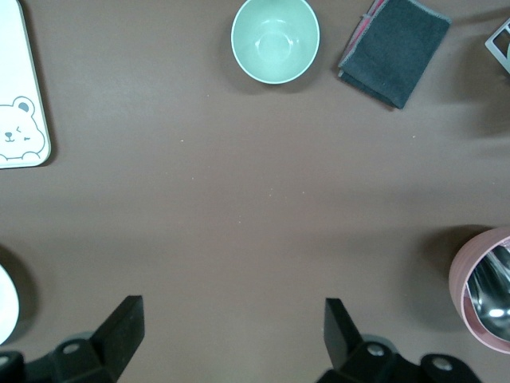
[request] Looking at the picture, would you say the green bowl at pixel (x=275, y=32) is left or right of the pink bowl at pixel (x=472, y=253)?
[reply] Left.
[request] Would 16 cm of travel straight ahead put the fingertips further forward than the pink bowl at pixel (x=472, y=253)?
[reply] No.
